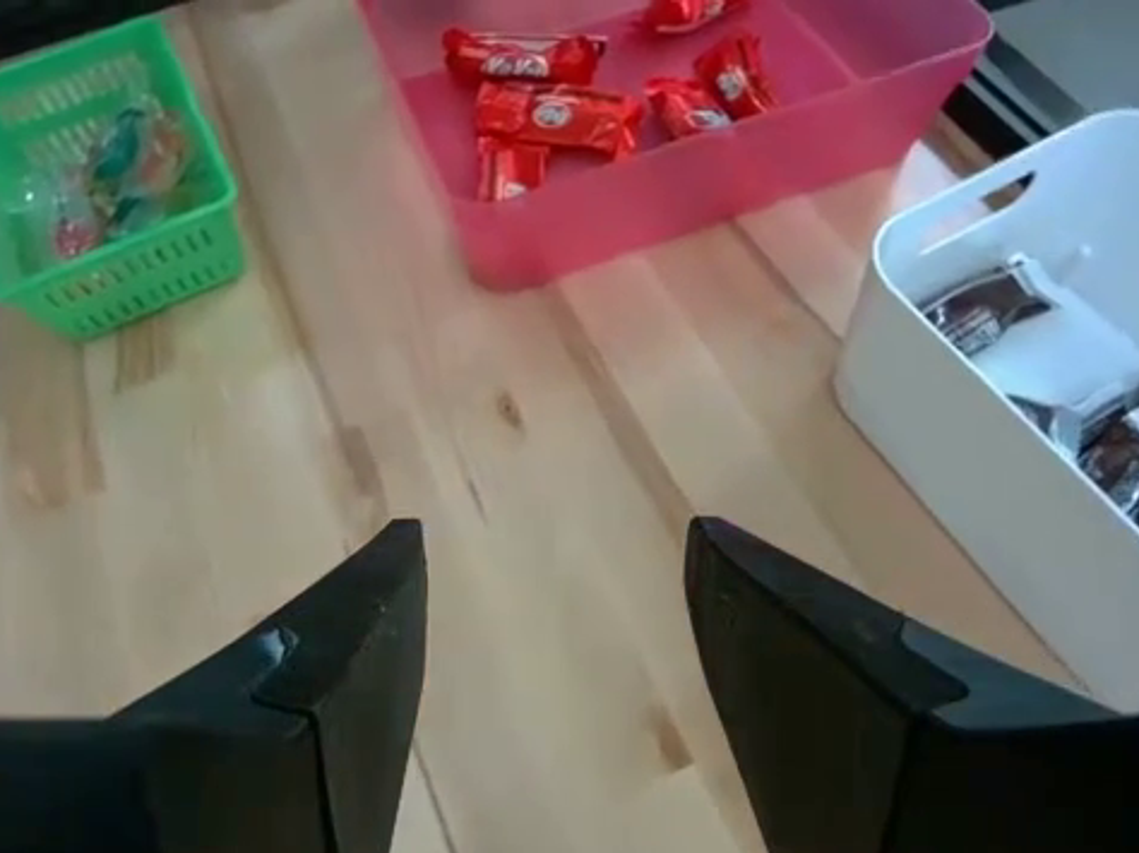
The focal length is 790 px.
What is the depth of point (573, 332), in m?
0.35
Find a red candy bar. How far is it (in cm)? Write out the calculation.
Pixel: (484, 56)
Endpoints: (444, 55), (598, 63)
Apparent size = √((598 - 444)² + (63 - 55)²) = 154 px
Physical size ≈ 8.2 cm
Distance = focal length · physical size / apparent size = 790 · 8.2 / 154 = 42.1 cm
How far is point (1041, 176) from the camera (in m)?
0.29
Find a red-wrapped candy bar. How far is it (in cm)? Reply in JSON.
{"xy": [729, 68], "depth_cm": 40.0}
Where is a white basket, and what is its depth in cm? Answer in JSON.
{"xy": [1101, 219], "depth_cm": 31.3}
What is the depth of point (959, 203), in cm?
27.8
